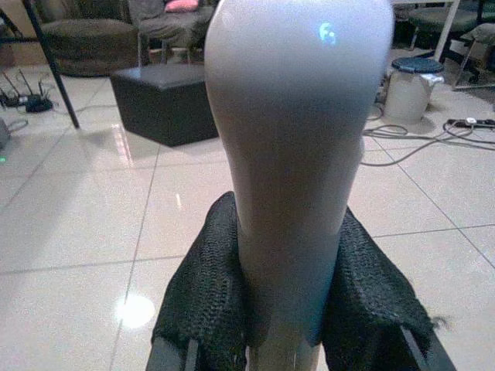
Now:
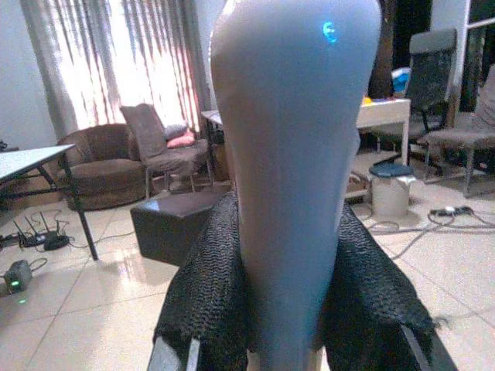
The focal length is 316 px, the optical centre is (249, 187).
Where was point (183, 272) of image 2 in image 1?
on the gripper
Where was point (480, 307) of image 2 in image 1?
[468, 223]
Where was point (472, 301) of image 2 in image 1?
[461, 216]
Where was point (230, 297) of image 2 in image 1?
on the gripper
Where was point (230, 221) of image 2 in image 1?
on the gripper
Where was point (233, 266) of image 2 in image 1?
on the gripper
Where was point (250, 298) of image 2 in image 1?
on the gripper
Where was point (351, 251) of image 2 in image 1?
on the gripper
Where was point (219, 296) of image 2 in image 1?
on the gripper
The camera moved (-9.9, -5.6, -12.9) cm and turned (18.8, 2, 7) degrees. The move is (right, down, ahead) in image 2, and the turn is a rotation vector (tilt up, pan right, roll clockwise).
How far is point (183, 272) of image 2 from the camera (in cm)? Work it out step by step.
Match in image 1: it moves with the camera, so can't triangulate
Estimated depth: about 6.3 cm
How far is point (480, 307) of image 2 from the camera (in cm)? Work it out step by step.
Match in image 1: (468, 223)
Lens distortion: small
With the camera's turn undone = (468, 223) rotated by (-18.8, -2, -7) degrees = (478, 304)
Parallax in y = 304 - 307 = -3 px, too small to triangulate
Estimated depth: about 107.2 cm
